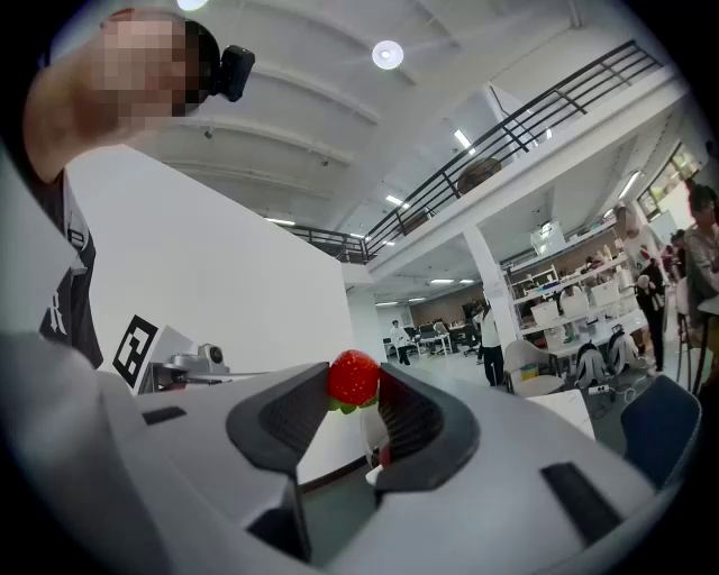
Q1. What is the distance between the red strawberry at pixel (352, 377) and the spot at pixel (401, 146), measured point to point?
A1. 15.5 ft

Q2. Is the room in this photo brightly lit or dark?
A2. The room is brightly lit, with ceiling lights switched on.

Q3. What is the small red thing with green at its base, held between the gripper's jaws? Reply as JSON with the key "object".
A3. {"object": "strawberry"}

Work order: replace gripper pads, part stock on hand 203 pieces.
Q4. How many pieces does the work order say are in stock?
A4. 203 pieces

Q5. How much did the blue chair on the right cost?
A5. The photo doesn't show what the chair cost, so I can't tell.

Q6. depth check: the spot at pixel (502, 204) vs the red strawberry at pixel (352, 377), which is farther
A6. the spot at pixel (502, 204)

